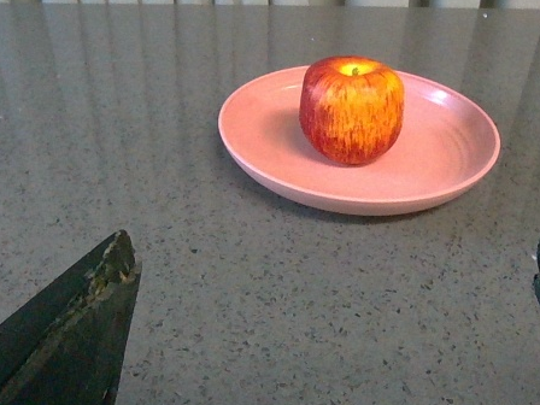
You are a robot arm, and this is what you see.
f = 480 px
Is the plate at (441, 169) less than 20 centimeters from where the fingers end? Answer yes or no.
No.

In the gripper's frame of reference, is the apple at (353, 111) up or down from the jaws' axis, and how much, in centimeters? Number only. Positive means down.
+6.6

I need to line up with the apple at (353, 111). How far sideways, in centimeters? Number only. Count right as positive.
+3.4

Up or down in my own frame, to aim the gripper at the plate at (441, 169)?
down

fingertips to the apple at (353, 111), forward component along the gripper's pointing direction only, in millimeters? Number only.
187

